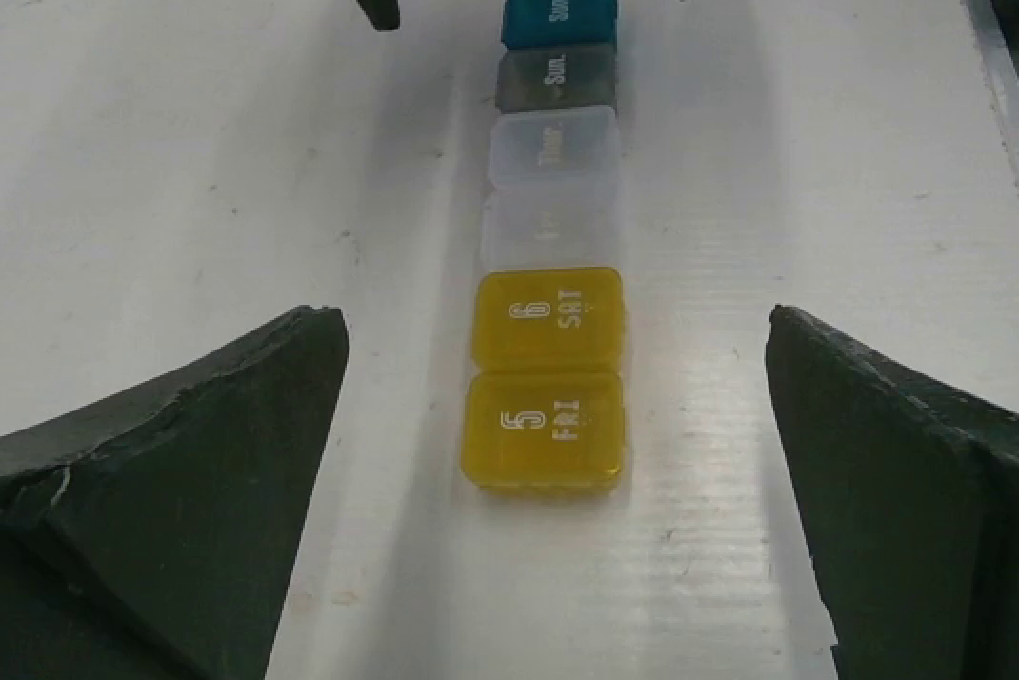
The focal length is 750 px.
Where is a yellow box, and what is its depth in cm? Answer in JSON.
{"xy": [541, 433], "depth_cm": 18.4}
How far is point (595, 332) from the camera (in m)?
0.195
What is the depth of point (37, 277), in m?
0.273
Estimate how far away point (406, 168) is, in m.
0.266
